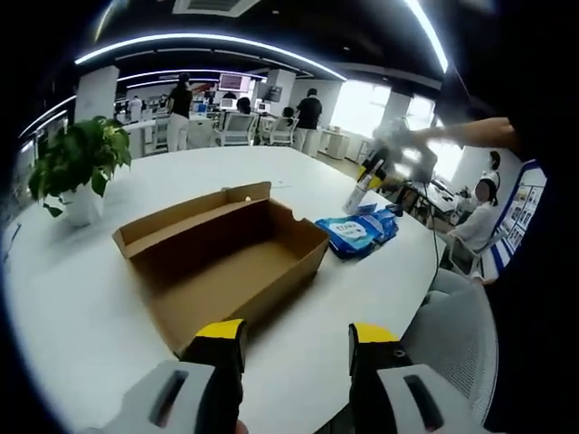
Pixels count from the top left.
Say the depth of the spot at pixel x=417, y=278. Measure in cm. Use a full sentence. The spot at pixel x=417, y=278 lies at roughly 42.9 cm from the camera.
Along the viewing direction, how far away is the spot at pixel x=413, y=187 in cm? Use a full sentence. The distance from the camera to the spot at pixel x=413, y=187 is 85.2 cm.
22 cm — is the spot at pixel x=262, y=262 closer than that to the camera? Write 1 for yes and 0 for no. 0
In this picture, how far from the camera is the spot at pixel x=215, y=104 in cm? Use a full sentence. The z-distance from the camera to the spot at pixel x=215, y=104 is 410.0 cm.
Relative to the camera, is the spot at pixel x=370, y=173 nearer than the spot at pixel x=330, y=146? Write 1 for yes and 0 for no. 1
